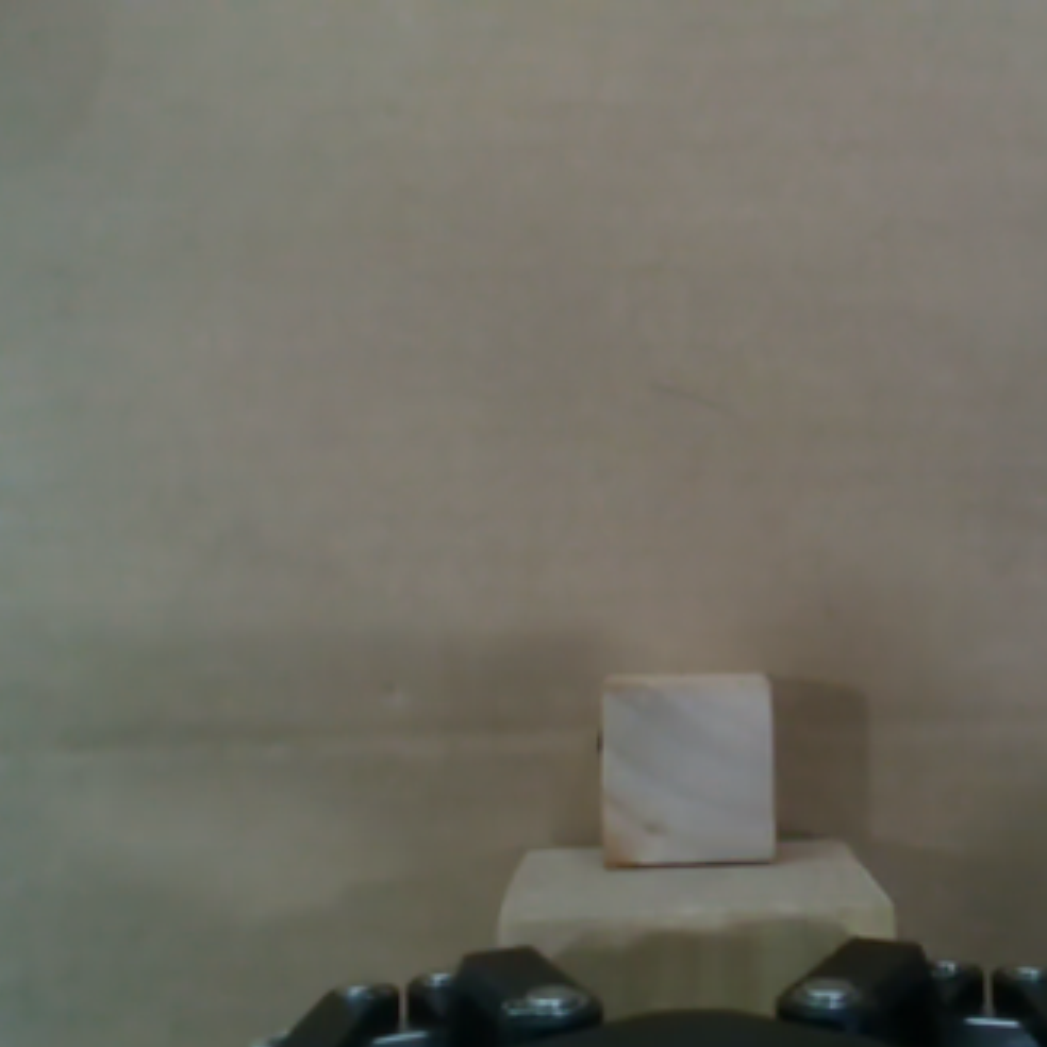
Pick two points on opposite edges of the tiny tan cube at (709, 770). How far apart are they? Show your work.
True size ~ 2.5 cm
Edge pixels: (601, 770), (774, 770)
Size in the image = 774 - 601 = 173 px
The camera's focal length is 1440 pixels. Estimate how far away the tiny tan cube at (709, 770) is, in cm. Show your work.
Distance = focal length * true size / size in the image = 1440 * 2.5 / 173 = 20.8 cm
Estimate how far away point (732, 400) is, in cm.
28.2
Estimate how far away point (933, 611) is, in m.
0.282
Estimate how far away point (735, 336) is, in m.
0.283
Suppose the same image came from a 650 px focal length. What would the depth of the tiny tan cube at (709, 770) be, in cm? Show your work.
Distance = focal length * true size / size in the image = 650 * 2.5 / 173 = 9.4 cm
